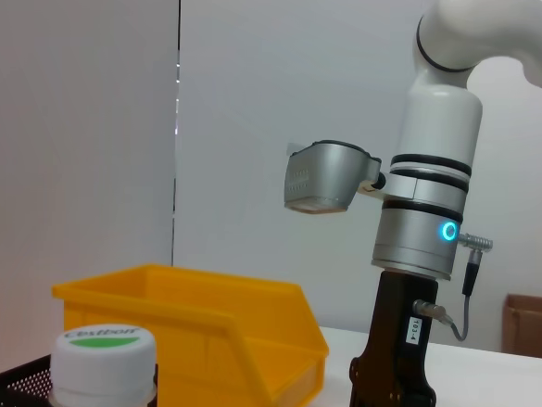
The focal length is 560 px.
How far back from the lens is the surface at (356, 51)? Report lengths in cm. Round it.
83 cm
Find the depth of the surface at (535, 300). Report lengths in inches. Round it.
101 in
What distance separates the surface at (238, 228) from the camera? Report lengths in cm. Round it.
90 cm
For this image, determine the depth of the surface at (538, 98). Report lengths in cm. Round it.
259 cm
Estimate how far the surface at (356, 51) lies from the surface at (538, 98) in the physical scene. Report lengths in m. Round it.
2.08 m
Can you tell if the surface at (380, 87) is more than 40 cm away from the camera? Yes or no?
yes
